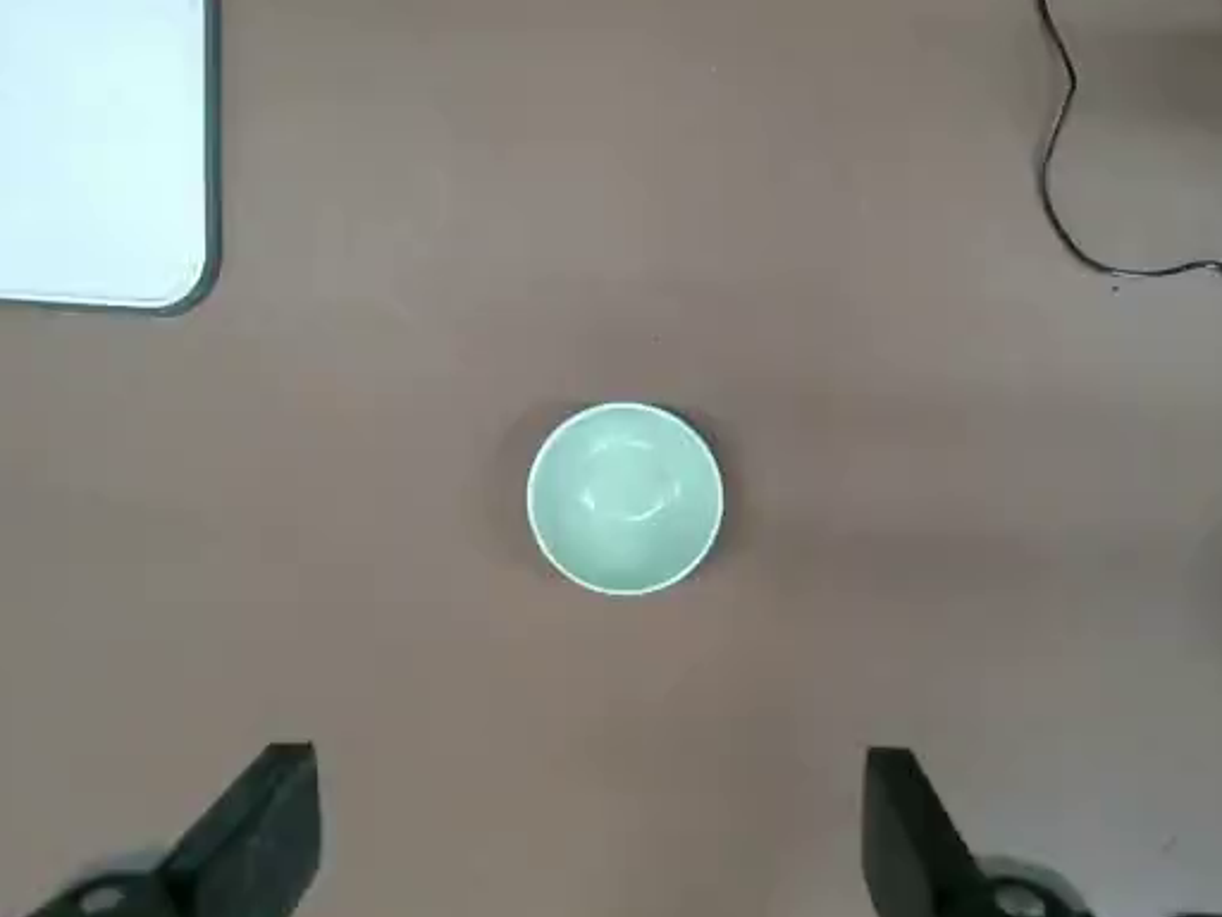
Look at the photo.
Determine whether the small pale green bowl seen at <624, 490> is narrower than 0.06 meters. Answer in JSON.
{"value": false}
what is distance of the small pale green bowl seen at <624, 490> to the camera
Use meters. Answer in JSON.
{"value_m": 0.607}
